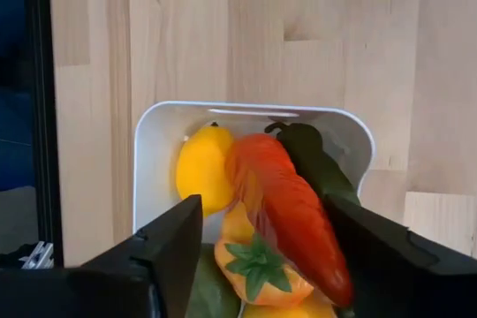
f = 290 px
Which way to the lemon seen at <201, 179> from the tool tip, left or right? Answer: Left
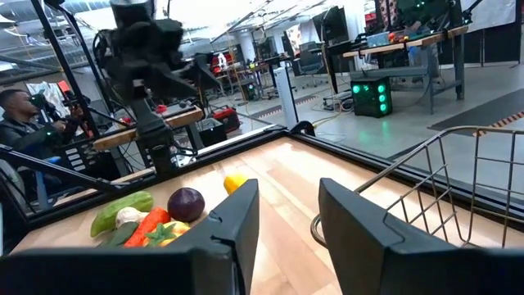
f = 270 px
Which way to the orange carrot seen at <157, 217> from the tool tip, left or right? Answer: Left
